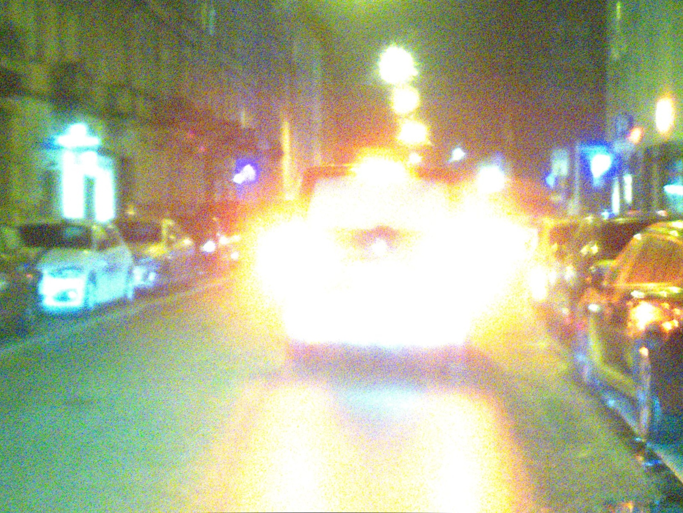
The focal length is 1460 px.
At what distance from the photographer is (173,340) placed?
55.0 feet

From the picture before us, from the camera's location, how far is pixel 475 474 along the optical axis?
8.58 meters

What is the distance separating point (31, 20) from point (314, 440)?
26204 mm

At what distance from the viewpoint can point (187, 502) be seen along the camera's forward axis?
7478 mm

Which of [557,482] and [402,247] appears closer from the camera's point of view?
[557,482]

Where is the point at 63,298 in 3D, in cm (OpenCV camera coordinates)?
(-392, 59, 2054)

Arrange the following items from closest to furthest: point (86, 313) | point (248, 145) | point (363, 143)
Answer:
point (363, 143) < point (86, 313) < point (248, 145)

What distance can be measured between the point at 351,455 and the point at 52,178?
26.4m

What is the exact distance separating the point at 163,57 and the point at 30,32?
65.2 ft

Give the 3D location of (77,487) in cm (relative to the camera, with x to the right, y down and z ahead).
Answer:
(-144, 125, 796)

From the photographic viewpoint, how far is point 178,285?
87.6 ft

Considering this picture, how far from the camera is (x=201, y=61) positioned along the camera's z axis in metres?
58.2

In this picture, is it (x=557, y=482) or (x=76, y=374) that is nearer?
(x=557, y=482)

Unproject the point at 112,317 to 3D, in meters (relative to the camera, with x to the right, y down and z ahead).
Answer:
(-3.20, 0.85, 20.36)

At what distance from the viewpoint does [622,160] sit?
3006 cm

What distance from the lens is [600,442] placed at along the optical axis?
983cm

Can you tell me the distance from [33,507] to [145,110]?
1425 inches

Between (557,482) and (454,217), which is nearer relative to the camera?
(557,482)

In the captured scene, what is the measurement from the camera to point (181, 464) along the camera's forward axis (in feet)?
28.1

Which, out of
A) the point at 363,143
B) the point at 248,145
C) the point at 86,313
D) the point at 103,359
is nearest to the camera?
the point at 363,143

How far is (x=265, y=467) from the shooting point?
28.1 feet

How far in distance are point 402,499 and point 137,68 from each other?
3994 centimetres

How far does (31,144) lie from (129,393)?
22.6m
